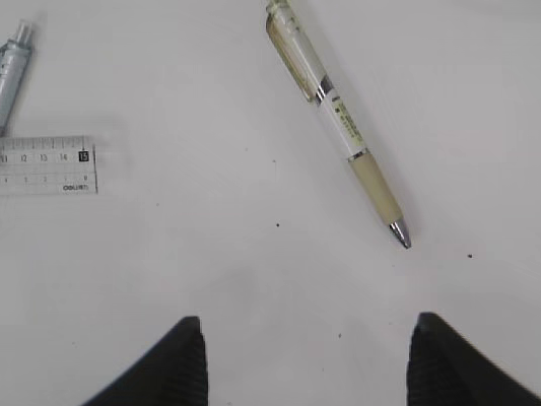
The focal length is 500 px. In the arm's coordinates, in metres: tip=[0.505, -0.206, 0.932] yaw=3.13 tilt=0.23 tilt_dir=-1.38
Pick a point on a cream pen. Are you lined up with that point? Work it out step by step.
Cream pen: pixel (337, 122)
Spot straight below the gripper: (311, 218)
Error right in the image ≈ 0.012 m
Error up in the image ≈ 0.049 m
Image right, in the arm's axes = (cos(yaw), sin(yaw)) = (cos(3.13), sin(3.13)) = (-1.000, 0.012)
Image up, in the arm's axes = (-sin(yaw), cos(yaw)) = (-0.012, -1.000)
Move = error right × image right + error up × image up = 0.012 × (-1.000, 0.012) + 0.049 × (-0.012, -1.000) = (-0.013, -0.049) m
Goal = tip + move = (0.505, -0.206) + (-0.013, -0.049) = (0.492, -0.255) m
Distance to move = √((-0.013)² + (-0.049)²) = 0.051 m
Lined up (within 0.02 m)? 0.051 ≥ 0.02, so no
